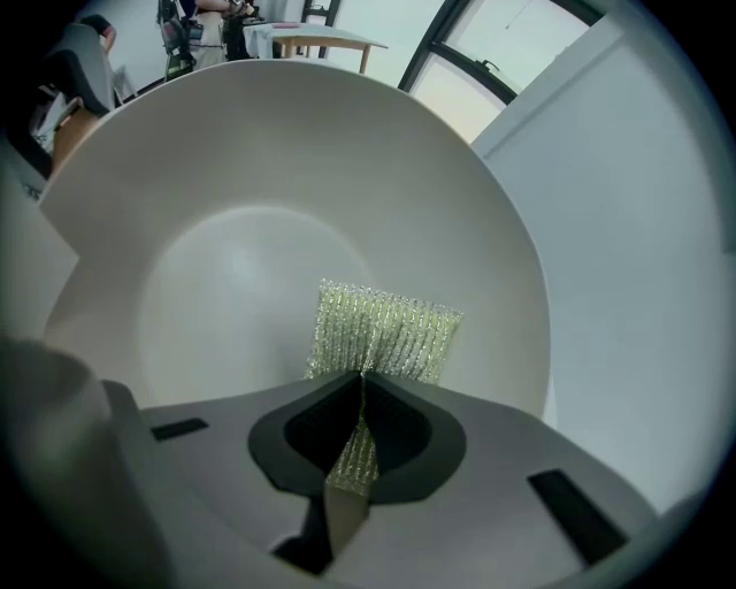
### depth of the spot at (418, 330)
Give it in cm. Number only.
11.9

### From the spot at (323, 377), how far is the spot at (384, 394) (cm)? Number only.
3.9

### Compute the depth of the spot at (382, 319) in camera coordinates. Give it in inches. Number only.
4.7

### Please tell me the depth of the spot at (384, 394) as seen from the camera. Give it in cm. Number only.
8.5

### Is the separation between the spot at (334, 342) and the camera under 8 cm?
No

